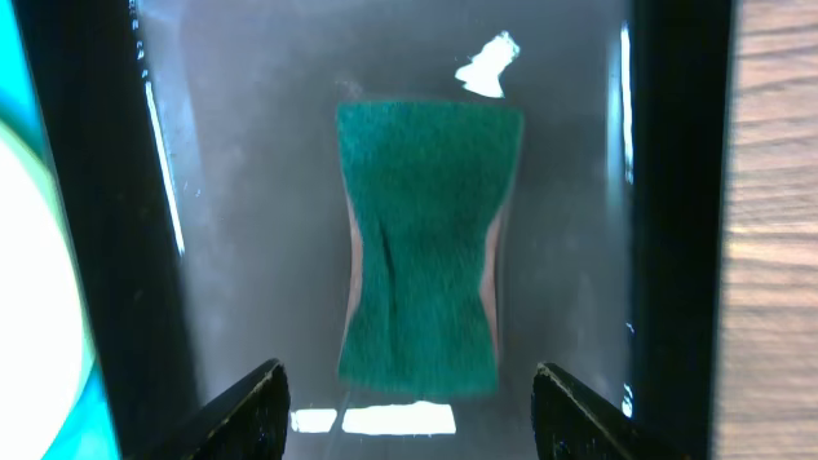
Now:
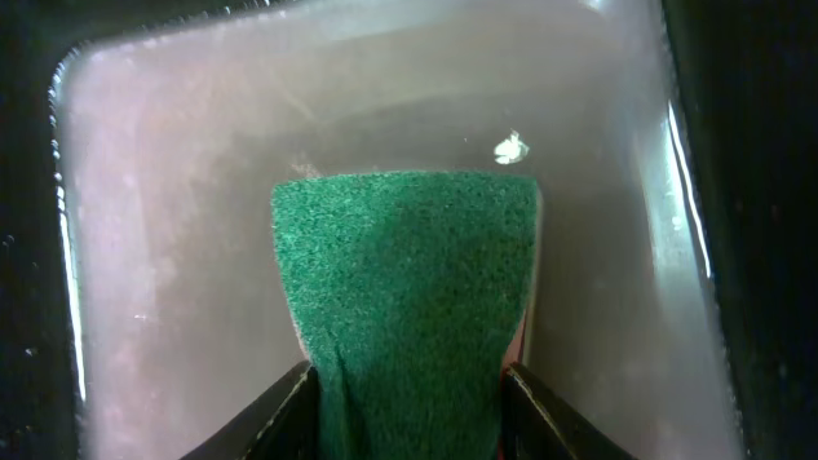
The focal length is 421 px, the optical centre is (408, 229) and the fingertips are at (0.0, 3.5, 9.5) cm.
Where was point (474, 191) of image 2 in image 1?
[479, 119]
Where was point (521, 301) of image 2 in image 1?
[504, 193]
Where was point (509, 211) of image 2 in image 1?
[502, 133]
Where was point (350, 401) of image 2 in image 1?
[388, 251]
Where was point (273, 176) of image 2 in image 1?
[323, 86]
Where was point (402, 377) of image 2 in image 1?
[422, 232]
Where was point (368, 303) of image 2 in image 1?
[404, 190]
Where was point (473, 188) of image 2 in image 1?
[479, 116]
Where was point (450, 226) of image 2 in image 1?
[462, 142]
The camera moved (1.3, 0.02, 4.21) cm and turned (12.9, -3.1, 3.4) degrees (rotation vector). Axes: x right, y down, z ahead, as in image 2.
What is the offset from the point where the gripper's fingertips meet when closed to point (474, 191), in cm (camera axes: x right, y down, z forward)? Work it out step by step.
In image 1: (479, 119)
Lens distortion: small
Corrected for the turn = (479, 119) rotated by (-12.9, 3.1, -3.4) degrees = (496, 211)
Shift in x = 496 - 474 = 22 px
Pixels from centre = 496 - 408 = 88 px
Depth = (focal length · move right - pixels from centre · move ahead) / shift = (421 · 1.3 - 88 · 4.21) / 22 = (547.3 - 370.48) / 22 = 176.82 / 22 = 8.0 cm
Right of the camera = (x - centre x) · depth / focal length = (474 - 408) · 8.0 / 421 = 1.3 cm
Down from the camera = (y - centre y) · depth / focal length = (191 - 229) · 8.0 / 421 = -0.7 cm
From the fingertips = (right, down, depth) - fingertips = (1.3, -0.7, 8.0) - (0.0, 3.5, 9.5) = (1.3, -4.2, -1.5) cm
Between the fingers? no
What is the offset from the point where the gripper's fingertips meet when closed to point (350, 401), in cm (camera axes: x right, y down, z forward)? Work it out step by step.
In image 1: (388, 251)
Lens distortion: small
Corrected for the turn = (388, 251) rotated by (-12.9, 3.1, -3.4) degrees = (415, 349)
Shift in x = 415 - 350 = 65 px
Pixels from centre = 415 - 408 = 7 px
Depth = (focal length · move right - pixels from centre · move ahead) / shift = (421 · 1.3 - 7 · 4.21) / 65 = (547.3 - 29.47) / 65 = 517.83 / 65 = 8.0 cm
Right of the camera = (x - centre x) · depth / focal length = (350 - 408) · 8.0 / 421 = -1.1 cm
Down from the camera = (y - centre y) · depth / focal length = (401 - 229) · 8.0 / 421 = 3.3 cm
From the fingertips = (right, down, depth) - fingertips = (-1.1, 3.3, 8.0) - (0.0, 3.5, 9.5) = (-1.1, -0.2, -1.5) cm
Between the fingers? yes
